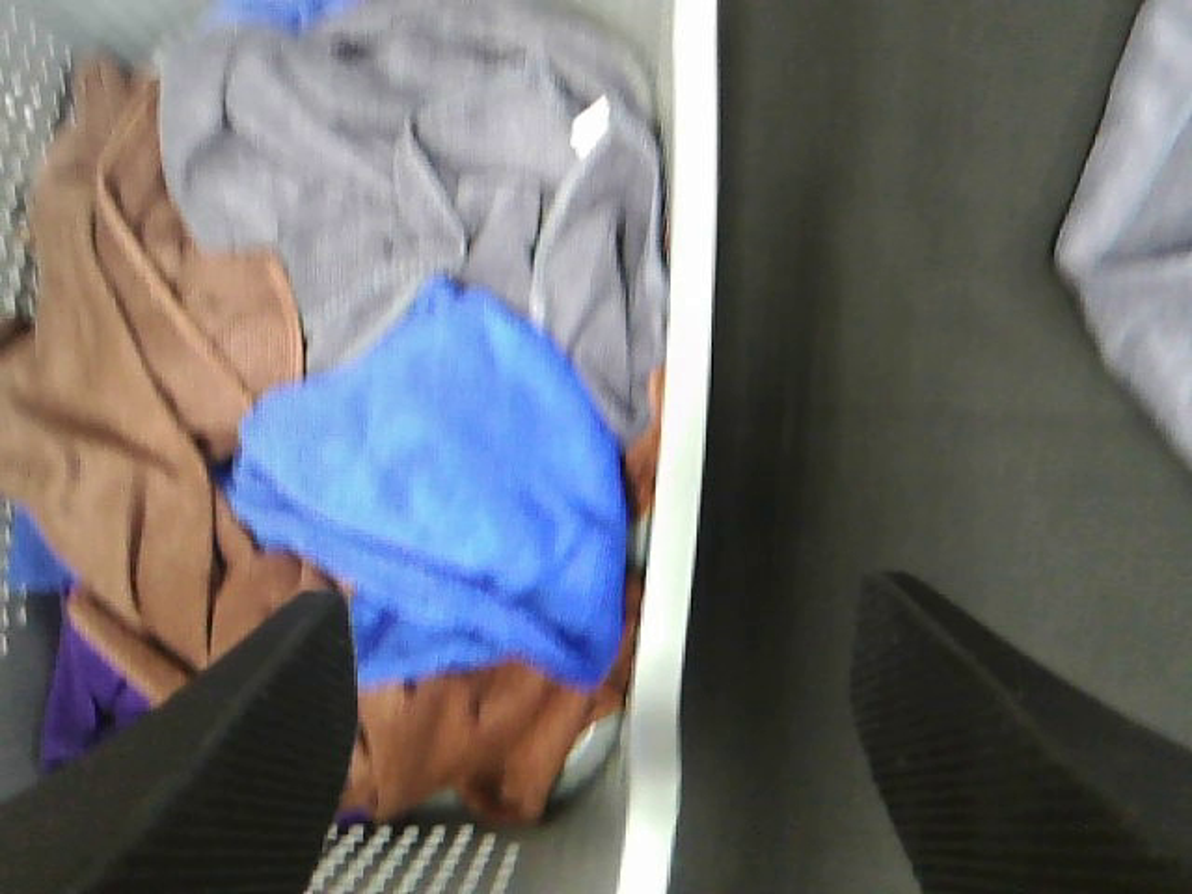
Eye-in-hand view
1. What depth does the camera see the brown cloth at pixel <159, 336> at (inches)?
13.5 in
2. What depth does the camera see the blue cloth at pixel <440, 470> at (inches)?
13.2 in
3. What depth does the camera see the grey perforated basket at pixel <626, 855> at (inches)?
7.5 in
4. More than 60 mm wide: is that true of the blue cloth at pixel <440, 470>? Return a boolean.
true
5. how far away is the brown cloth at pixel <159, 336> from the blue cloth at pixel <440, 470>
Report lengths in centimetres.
11.6 cm
